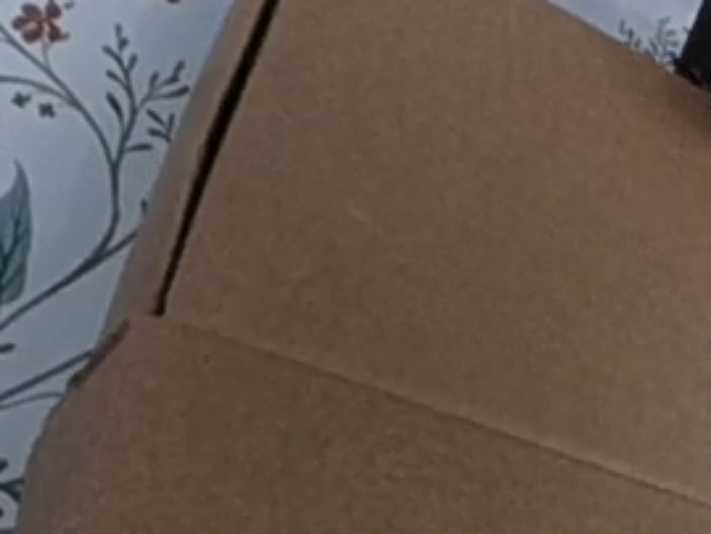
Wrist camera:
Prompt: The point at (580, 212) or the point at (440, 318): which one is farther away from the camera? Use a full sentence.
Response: Looking at the point at (580, 212) and the point at (440, 318), the one further back is the point at (580, 212).

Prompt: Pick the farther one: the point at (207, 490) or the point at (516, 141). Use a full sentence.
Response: Ranking the point at (207, 490) and the point at (516, 141) by depth, the farther comes out as the point at (516, 141).

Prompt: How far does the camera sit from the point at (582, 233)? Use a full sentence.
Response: From the viewpoint of this photo, the point at (582, 233) is 15.0 cm away.

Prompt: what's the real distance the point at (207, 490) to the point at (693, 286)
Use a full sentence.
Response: The actual distance between the point at (207, 490) and the point at (693, 286) is close to 10.0 cm.

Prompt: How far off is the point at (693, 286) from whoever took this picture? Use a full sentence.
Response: The z-distance from the camera to the point at (693, 286) is 15.7 cm.

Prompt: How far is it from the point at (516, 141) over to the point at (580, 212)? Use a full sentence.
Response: As the crow flies, the point at (516, 141) to the point at (580, 212) is 1.7 cm.

